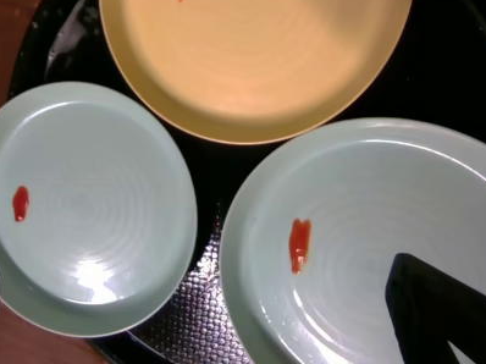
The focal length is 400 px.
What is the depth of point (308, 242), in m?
0.249
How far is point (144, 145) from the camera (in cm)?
28.0
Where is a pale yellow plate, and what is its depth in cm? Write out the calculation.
Pixel: (248, 58)
Edges: (106, 34), (399, 34)
Size in the image = 399 − 106 = 293 px
True size ≈ 17.7 cm
Depth = focal length × true size ÷ size in the image = 400 × 17.7 ÷ 293 = 24.2 cm
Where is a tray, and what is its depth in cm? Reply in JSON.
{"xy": [476, 76], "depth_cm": 21.5}
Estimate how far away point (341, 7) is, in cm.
22.5
